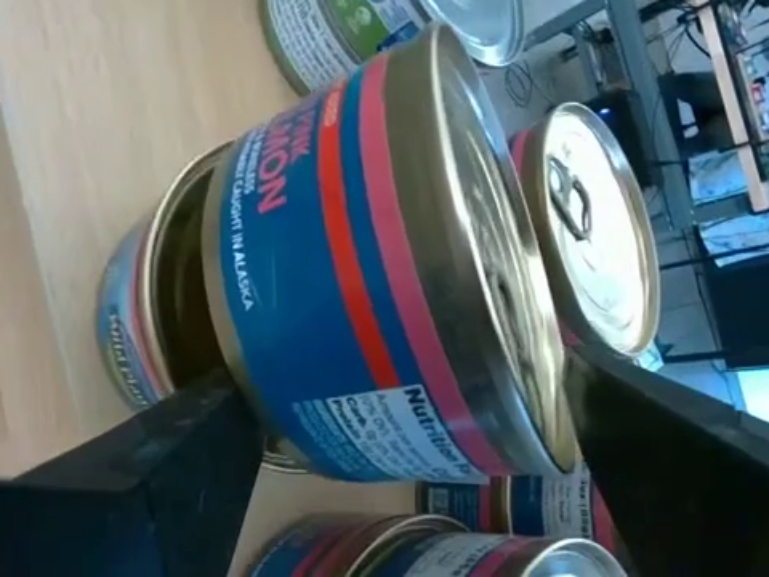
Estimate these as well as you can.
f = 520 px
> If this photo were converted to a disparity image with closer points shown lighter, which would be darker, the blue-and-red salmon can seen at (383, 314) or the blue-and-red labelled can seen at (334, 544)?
The blue-and-red labelled can
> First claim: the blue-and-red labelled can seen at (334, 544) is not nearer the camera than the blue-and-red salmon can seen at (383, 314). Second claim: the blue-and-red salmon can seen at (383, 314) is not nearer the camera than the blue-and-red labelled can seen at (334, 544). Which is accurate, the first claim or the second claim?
The first claim
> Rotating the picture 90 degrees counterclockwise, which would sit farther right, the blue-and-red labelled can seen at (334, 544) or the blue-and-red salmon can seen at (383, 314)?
The blue-and-red labelled can
